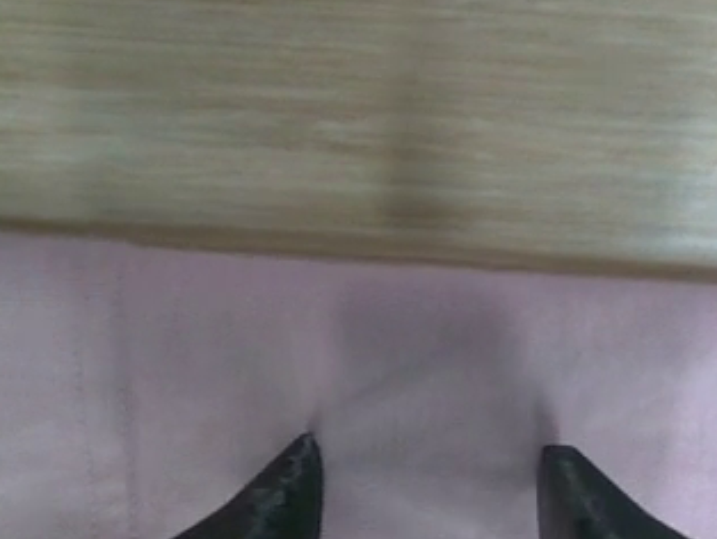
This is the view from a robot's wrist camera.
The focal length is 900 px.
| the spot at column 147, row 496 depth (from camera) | 0.159 metres |
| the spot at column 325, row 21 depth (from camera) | 0.139 metres |
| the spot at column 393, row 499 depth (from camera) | 0.154 metres |
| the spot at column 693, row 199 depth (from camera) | 0.141 metres |
